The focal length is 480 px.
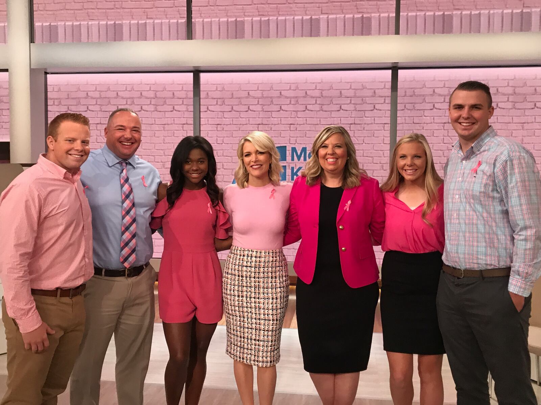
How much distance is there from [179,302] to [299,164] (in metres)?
3.75

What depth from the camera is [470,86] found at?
85.7 inches

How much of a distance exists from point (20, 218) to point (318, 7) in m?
4.68

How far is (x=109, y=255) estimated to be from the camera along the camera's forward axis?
2494 mm

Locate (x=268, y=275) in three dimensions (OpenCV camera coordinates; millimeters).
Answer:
(-8, 392, 2586)

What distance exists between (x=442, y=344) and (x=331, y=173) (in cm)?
104

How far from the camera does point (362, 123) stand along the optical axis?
19.5ft

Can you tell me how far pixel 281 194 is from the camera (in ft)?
8.75

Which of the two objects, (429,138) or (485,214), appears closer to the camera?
(485,214)

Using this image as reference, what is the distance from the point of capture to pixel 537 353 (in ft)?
9.41

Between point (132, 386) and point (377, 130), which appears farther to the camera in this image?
point (377, 130)

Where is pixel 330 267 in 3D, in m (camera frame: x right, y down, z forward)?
(0.31, 0.34, 2.50)

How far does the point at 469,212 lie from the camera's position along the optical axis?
7.06 feet

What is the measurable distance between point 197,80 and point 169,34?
64 centimetres

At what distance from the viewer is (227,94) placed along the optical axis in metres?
6.12

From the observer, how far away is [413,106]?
19.1ft

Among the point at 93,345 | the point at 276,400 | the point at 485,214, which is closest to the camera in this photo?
the point at 485,214

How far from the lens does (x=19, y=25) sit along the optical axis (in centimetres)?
592

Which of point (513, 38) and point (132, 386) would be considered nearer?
point (132, 386)

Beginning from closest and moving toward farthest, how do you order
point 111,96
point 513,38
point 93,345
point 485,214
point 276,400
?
point 485,214 < point 93,345 < point 276,400 < point 513,38 < point 111,96

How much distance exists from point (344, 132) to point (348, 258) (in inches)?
25.9

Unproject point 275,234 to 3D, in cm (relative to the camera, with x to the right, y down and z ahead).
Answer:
(3, 17, 261)

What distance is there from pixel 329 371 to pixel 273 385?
33 centimetres
